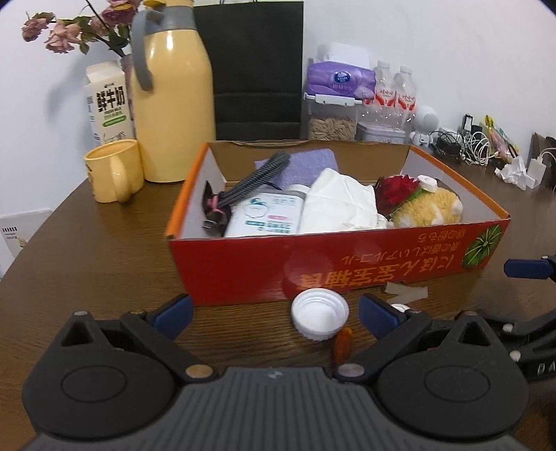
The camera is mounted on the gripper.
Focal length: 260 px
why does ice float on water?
ice is less dense than liquid water because water expands when it freezes.
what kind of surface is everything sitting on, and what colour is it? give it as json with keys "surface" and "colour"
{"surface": "wooden table", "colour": "dark brown"}
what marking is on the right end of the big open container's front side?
there's a green leaf design on it.
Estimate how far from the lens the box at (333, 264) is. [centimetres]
18.4 centimetres
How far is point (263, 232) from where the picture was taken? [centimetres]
20.1 centimetres
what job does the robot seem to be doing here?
it looks like it's sorting or picking up assorted small items in and around an open box.
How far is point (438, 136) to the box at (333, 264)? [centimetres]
67.0 centimetres
